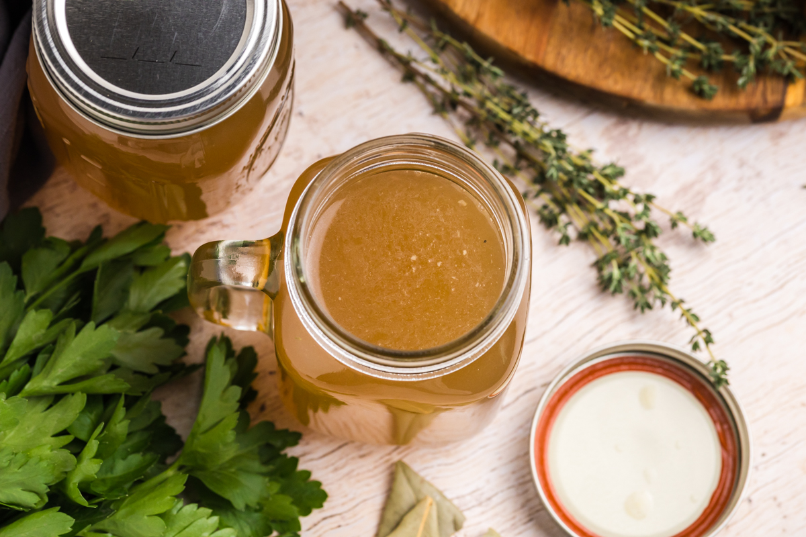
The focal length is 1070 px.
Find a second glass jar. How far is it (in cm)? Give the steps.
Position in the image: (346, 359)
Endpoints: (193, 258), (520, 352)
Size in the image = √((520 - 193)² + (352 - 258)²) = 340 px
True size ≈ 10.4 cm
Depth = focal length × true size / size in the image = 1070 × 10.4 / 340 = 32.7 cm
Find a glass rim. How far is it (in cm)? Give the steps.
Position in the image: (430, 355)
Endpoints: (383, 372), (434, 137)
Size in the image = √((434 - 383)² + (372 - 137)²) = 240 px
True size ≈ 7.0 cm
Depth = focal length × true size / size in the image = 1070 × 7.0 / 240 = 31.2 cm
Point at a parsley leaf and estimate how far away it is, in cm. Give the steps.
Position in the image: (78, 364)
Endpoints: (23, 395), (117, 339)
Size in the image = √((117 - 23)² + (395 - 339)²) = 109 px
True size ≈ 3.6 cm
Depth = focal length × true size / size in the image = 1070 × 3.6 / 109 = 35.3 cm
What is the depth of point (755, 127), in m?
0.434
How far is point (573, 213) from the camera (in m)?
0.421
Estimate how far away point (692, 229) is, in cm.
42.4
